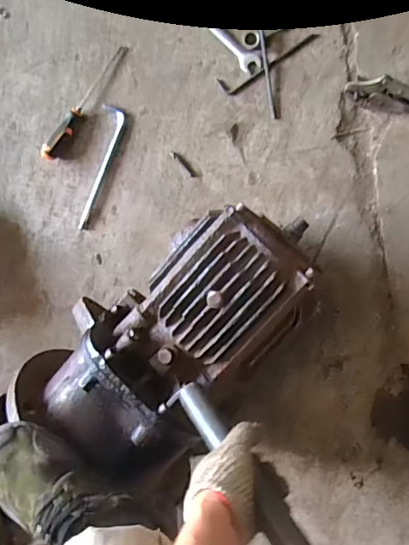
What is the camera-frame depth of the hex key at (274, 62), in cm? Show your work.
Edges: (217, 84), (320, 35)
Physical span parallel to the image plane ≈ 19.1 cm
Span in the image = √((320 − 217)² + (84 − 35)²) = 114 px
Focal length ≈ 480 px
Depth = focal length × physical span / span in the image = 480 × 19.1 / 114 = 80.4 cm
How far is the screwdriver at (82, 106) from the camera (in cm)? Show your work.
Edges: (128, 50), (44, 158)
Physical span parallel to the image plane ≈ 24.4 cm
Span in the image = √((128 − 44)² + (158 − 50)²) = 137 px
Depth = focal length × physical span / span in the image = 480 × 24.4 / 137 = 85.5 cm
